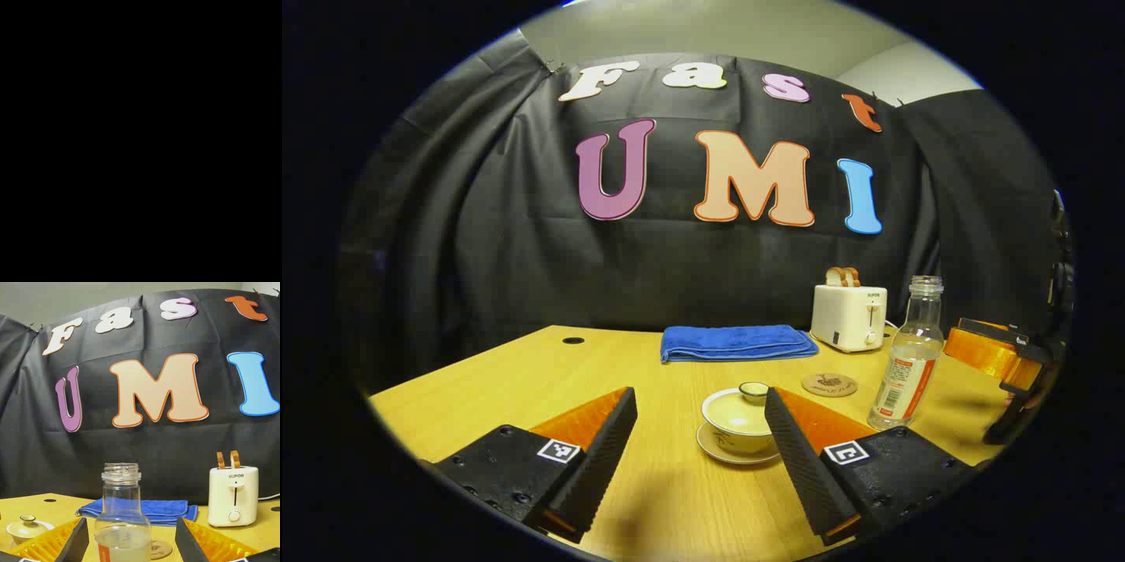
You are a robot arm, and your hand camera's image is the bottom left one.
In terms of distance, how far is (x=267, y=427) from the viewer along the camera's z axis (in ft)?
1.72

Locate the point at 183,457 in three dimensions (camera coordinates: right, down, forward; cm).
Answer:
(15.2, 13.7, 61.6)

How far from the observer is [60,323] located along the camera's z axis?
116.5 cm

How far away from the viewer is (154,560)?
0.23 m

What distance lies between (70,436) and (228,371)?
0.75 metres

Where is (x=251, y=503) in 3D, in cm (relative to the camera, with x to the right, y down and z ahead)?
(25.3, 19.7, 31.7)

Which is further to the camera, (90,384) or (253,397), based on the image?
(90,384)

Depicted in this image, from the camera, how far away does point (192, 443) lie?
24.18 inches

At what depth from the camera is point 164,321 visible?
0.78 metres

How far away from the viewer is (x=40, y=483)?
2.783 feet

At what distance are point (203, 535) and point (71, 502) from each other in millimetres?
707

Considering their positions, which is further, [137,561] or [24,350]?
[24,350]

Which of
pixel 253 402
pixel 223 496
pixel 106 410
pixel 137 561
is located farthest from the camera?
pixel 106 410

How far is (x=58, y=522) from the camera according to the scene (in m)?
0.40

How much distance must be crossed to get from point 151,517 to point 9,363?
1.47m

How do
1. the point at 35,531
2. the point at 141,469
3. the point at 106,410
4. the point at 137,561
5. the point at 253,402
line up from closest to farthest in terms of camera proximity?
the point at 137,561, the point at 35,531, the point at 253,402, the point at 141,469, the point at 106,410

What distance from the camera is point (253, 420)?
548mm

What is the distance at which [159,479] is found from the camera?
0.63m

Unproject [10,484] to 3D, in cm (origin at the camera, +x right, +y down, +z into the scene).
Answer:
(-79.6, 40.6, 85.1)

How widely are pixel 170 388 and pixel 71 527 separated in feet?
2.10

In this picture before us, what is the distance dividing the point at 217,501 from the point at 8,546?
1.548ft

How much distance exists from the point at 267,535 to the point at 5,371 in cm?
164.8

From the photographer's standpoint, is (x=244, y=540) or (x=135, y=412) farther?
(x=135, y=412)
